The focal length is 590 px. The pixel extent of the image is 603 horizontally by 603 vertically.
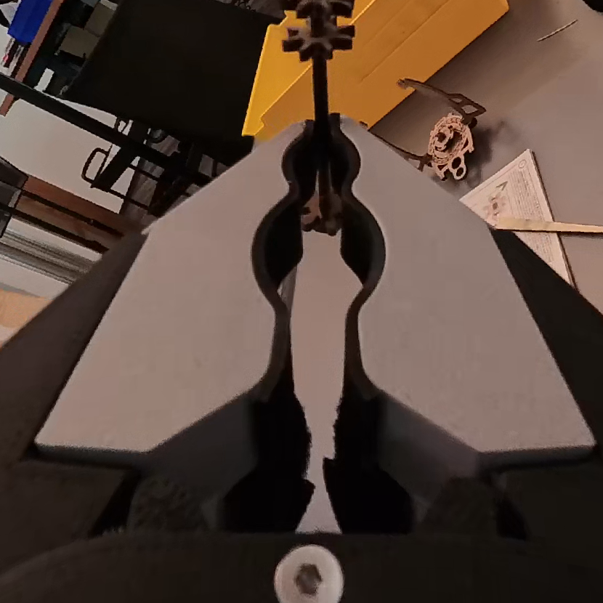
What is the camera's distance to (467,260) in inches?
3.52

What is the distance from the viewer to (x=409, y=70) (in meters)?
0.515

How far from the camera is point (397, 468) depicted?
0.078 metres

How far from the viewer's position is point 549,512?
0.209ft

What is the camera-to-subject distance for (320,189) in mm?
128

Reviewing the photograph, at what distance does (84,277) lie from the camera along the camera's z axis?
9.0cm

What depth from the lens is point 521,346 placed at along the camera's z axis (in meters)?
0.078

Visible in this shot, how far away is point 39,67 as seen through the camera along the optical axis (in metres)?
2.456

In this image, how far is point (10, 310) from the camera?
48.3 cm
